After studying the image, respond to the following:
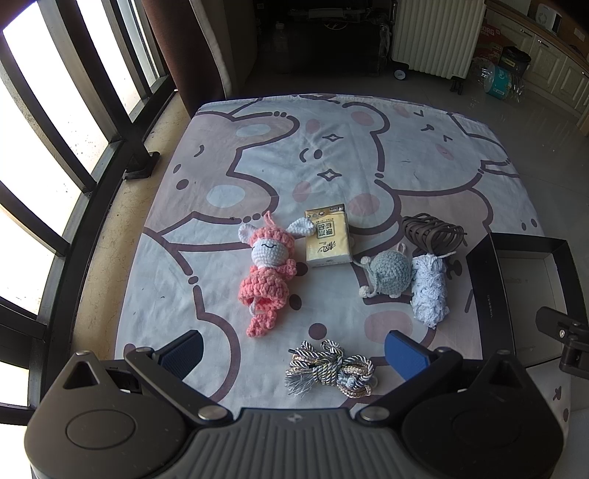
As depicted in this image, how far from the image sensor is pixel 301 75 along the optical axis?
881 millimetres

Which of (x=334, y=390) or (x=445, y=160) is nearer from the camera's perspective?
(x=334, y=390)

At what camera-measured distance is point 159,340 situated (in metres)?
0.328

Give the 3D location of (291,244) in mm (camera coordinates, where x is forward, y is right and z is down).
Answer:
(331, -2, -29)

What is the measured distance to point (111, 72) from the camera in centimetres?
37.7

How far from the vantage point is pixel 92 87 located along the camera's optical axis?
0.313 m

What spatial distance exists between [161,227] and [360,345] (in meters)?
0.347

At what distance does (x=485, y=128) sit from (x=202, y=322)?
0.731 metres

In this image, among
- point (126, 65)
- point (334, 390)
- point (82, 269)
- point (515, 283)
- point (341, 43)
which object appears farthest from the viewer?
point (341, 43)

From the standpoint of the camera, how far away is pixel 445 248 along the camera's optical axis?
0.301 metres

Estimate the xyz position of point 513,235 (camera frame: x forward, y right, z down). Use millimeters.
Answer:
(284, 301, -46)

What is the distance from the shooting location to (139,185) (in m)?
0.527

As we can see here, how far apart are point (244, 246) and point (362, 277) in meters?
0.164

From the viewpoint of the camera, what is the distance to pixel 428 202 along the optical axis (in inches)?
15.34

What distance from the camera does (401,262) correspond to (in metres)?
0.293

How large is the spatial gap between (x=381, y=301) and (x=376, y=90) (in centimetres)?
89.0

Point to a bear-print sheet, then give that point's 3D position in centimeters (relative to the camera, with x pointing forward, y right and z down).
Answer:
(331,155), at (43.8, 6.5, -19.3)

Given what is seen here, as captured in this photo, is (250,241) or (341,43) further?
(341,43)
